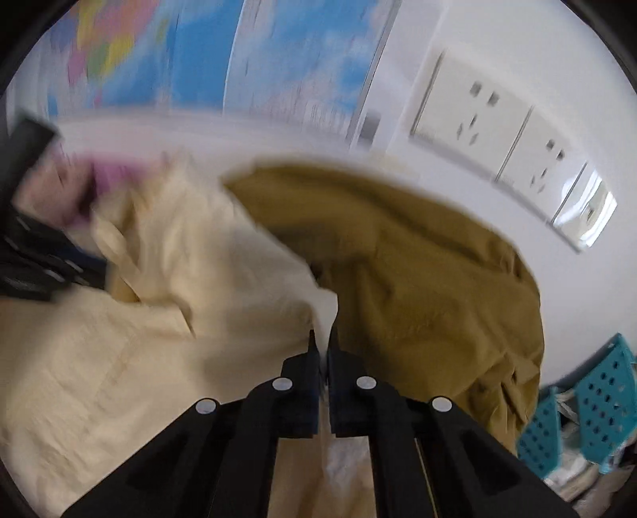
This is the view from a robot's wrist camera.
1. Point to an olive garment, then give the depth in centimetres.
(418, 279), 18 cm
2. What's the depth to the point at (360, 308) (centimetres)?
I'd estimate 18 cm.
